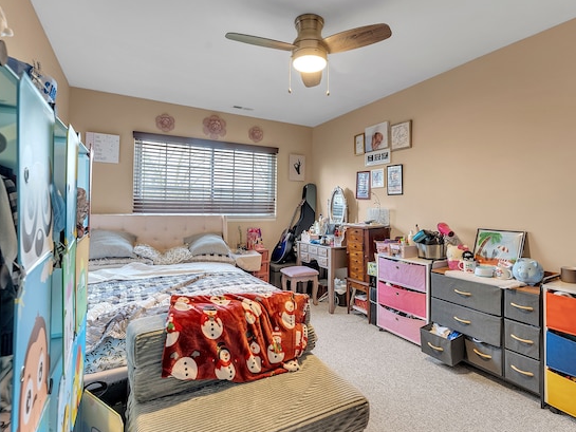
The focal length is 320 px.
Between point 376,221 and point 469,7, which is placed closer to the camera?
point 469,7

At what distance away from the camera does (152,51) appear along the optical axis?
9.32 feet

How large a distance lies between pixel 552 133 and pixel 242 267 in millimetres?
3355

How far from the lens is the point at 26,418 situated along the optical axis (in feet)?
2.00

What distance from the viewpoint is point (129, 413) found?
4.81 feet

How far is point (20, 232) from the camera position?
1.88 ft

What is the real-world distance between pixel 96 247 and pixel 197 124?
79.8 inches

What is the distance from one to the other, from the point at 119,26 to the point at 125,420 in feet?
8.65

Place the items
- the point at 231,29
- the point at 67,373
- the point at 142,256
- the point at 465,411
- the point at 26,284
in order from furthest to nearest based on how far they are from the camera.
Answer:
the point at 142,256, the point at 231,29, the point at 465,411, the point at 67,373, the point at 26,284

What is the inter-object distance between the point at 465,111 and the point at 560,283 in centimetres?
166

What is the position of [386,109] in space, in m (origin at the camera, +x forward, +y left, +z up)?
(3.73, -1.18, 1.28)

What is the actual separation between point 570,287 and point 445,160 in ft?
5.05

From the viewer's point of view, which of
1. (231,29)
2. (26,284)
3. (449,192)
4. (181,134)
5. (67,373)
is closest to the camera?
(26,284)

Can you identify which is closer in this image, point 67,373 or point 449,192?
point 67,373

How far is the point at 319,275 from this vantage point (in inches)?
180

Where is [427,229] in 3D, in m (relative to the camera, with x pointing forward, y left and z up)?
(3.24, -1.46, -0.14)

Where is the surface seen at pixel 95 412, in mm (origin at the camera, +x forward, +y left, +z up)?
(1406, 811, -832)

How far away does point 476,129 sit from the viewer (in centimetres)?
279

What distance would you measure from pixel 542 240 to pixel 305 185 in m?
3.33

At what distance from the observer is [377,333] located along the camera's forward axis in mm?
3254

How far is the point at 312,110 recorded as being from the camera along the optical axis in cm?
436

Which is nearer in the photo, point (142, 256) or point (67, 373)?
point (67, 373)

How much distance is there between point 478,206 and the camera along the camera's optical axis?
9.16 feet
